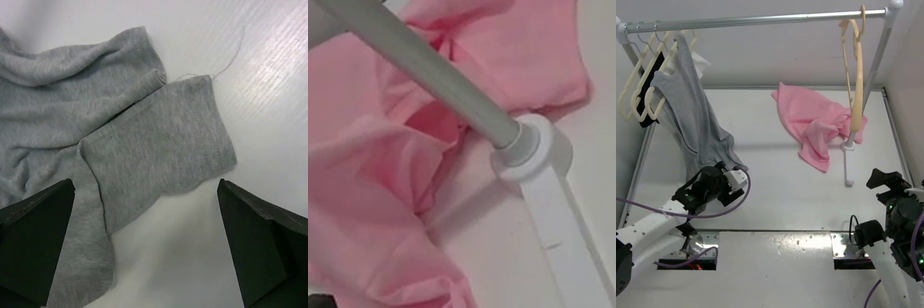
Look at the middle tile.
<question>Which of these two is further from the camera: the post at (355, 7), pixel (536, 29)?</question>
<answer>pixel (536, 29)</answer>
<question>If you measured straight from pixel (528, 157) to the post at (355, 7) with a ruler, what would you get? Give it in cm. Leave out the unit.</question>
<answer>16.5</answer>
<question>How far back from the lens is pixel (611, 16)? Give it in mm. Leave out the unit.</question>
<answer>516</answer>
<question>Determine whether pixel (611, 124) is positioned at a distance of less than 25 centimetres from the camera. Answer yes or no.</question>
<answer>no</answer>
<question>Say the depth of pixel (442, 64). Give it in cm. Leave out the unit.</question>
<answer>39.6</answer>
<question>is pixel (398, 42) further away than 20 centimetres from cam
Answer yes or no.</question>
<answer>yes</answer>
